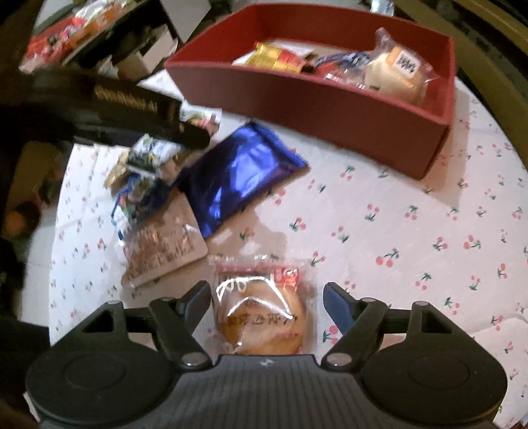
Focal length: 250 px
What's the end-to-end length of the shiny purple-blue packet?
9.8 cm

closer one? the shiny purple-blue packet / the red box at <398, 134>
the red box

